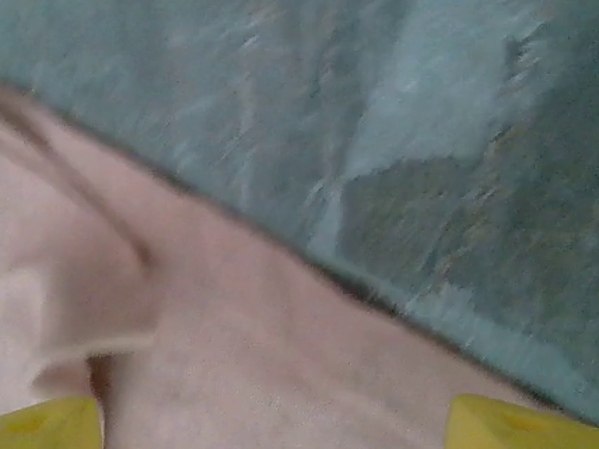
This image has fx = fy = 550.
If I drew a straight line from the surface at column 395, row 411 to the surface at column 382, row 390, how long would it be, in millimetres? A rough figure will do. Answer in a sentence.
The direct distance between the surface at column 395, row 411 and the surface at column 382, row 390 works out to 6 millimetres.
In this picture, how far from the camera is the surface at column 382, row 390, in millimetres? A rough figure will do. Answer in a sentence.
The distance from the camera to the surface at column 382, row 390 is 138 millimetres.
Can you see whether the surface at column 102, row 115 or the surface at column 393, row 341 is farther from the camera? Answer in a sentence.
Between the surface at column 102, row 115 and the surface at column 393, row 341, the greater distance from the camera belongs to the surface at column 102, row 115.
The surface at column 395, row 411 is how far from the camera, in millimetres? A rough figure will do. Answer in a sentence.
Relative to the camera, the surface at column 395, row 411 sits at a depth of 138 millimetres.
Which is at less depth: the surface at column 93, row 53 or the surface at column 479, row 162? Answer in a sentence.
Between the surface at column 93, row 53 and the surface at column 479, row 162, the one that comes first in depth is the surface at column 479, row 162.
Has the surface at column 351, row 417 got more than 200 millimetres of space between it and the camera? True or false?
False.
